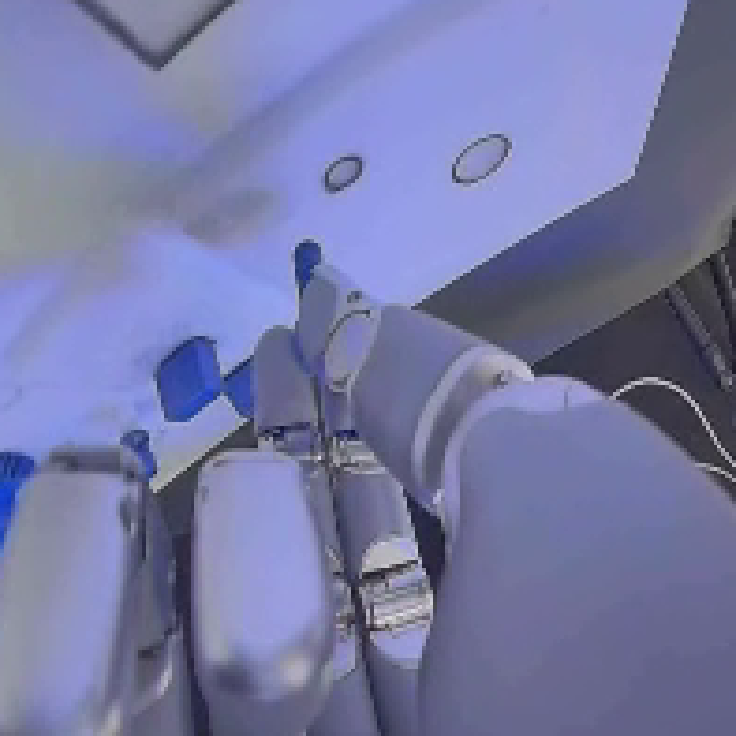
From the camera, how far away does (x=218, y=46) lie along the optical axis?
9.6 centimetres

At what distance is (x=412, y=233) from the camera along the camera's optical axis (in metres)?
0.196

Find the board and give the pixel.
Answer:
(87, 9)

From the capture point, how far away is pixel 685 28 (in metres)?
0.142

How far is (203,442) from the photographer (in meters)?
0.302

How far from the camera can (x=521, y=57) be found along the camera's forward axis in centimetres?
13.2

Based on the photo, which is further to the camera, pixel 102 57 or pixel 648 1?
pixel 648 1

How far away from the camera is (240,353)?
0.209 metres

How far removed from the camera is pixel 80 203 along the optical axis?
11.1cm

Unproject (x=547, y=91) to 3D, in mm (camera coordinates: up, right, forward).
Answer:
(74, 54, 151)

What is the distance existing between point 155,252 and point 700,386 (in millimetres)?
682

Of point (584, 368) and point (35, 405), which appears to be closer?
point (35, 405)

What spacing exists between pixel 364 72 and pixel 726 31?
0.144m

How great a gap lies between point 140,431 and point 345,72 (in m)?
0.156

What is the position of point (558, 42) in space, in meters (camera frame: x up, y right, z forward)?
(0.078, 0.051, 0.132)

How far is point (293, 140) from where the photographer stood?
12.7cm

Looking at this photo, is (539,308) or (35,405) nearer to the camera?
(35,405)

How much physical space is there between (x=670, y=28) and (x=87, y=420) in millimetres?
239
